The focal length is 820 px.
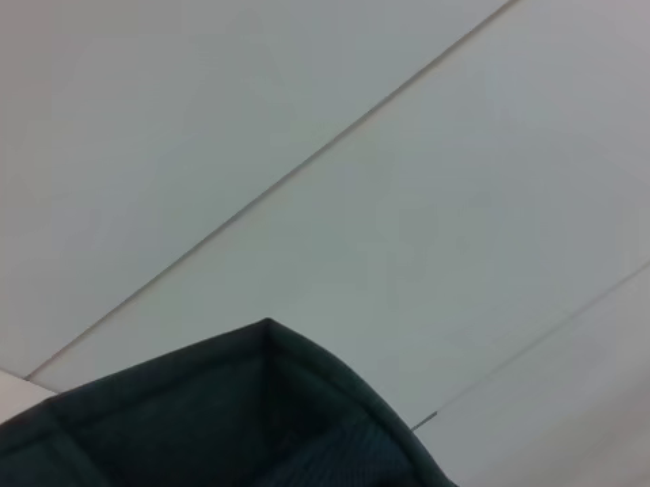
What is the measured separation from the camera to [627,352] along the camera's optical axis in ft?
2.77

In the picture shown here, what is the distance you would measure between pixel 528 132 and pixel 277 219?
0.553 ft

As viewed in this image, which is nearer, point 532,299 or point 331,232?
point 331,232

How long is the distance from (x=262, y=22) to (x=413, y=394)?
1.345ft

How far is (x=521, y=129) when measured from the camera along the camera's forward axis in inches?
20.27

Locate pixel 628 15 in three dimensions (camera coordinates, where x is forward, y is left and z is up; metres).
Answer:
(0.487, -0.173, 0.130)

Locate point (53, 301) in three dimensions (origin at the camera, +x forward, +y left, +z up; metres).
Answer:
(0.442, 0.146, -0.031)

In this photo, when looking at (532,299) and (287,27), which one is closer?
(287,27)

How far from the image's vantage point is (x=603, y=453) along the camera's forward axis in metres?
1.05

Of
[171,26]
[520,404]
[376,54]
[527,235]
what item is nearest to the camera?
[171,26]

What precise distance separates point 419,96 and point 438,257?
0.15m

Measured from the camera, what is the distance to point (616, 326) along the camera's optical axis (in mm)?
788

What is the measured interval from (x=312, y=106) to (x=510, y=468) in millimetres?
649

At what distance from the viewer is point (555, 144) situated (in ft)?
1.78

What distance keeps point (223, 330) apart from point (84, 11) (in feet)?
0.79

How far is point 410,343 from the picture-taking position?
0.64m

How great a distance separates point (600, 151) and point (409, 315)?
174 mm

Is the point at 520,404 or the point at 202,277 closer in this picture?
the point at 202,277

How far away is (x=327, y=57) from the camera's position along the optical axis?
1.345ft

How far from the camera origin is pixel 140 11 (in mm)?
351

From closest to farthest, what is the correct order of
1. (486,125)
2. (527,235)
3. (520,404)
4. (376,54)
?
(376,54), (486,125), (527,235), (520,404)

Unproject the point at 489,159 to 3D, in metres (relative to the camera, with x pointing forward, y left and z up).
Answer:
(0.522, -0.102, 0.052)

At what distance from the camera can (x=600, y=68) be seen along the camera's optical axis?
50.8 centimetres
